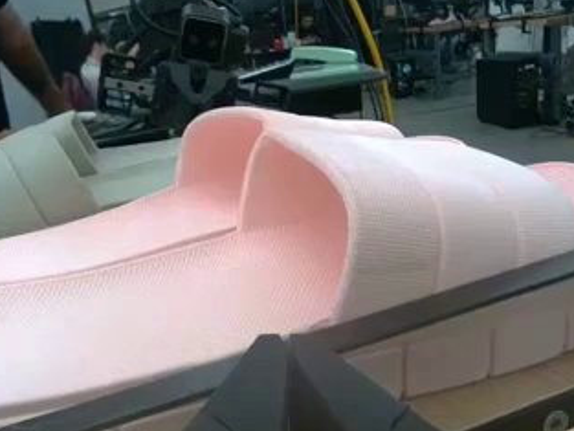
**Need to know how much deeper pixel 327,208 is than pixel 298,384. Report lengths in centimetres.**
11.3

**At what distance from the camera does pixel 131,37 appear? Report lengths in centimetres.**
60.5

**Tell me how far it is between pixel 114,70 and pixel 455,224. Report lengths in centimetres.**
49.1

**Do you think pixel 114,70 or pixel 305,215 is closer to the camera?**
pixel 305,215

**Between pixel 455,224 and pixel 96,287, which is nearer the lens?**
pixel 455,224

